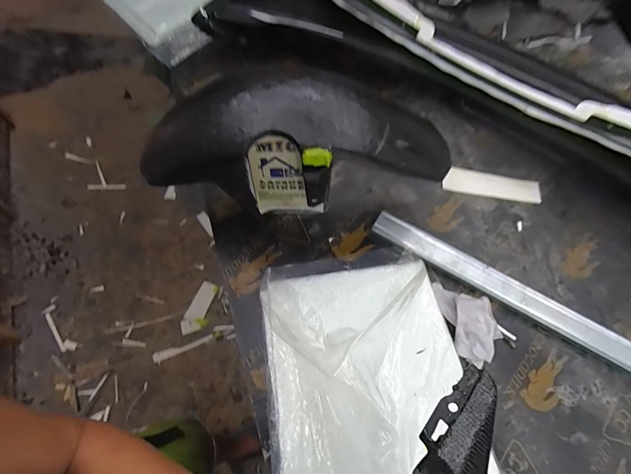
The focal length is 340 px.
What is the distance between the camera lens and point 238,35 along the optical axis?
88.4 cm

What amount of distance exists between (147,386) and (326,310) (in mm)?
1059

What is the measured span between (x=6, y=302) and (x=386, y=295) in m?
1.560

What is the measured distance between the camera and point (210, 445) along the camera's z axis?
2.652 ft

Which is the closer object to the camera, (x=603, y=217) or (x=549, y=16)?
(x=603, y=217)

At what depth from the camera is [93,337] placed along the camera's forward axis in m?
1.346

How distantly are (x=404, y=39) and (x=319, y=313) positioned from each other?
2.136 ft

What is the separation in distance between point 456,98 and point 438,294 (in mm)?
492

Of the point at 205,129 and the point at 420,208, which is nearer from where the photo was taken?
the point at 205,129

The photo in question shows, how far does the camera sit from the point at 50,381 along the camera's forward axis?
1.257 m

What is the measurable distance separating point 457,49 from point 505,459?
830 millimetres

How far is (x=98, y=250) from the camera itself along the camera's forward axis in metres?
1.505

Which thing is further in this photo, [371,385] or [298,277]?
[298,277]

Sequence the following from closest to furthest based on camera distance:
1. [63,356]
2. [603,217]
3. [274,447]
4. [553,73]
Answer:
[274,447]
[603,217]
[553,73]
[63,356]

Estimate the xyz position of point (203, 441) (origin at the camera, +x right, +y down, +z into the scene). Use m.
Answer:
(-0.268, 0.487, 0.805)

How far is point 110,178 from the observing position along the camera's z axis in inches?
64.71

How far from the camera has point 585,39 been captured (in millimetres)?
935

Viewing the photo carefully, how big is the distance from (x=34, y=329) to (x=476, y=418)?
5.431 ft

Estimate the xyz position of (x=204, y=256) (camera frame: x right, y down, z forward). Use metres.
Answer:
(-0.498, 0.087, 1.518)

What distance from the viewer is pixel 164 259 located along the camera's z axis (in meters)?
1.531

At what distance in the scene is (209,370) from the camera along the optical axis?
1.350 metres

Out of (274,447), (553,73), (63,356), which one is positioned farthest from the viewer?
(63,356)

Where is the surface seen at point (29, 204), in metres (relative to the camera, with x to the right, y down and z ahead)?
(-1.338, -0.154, 1.587)
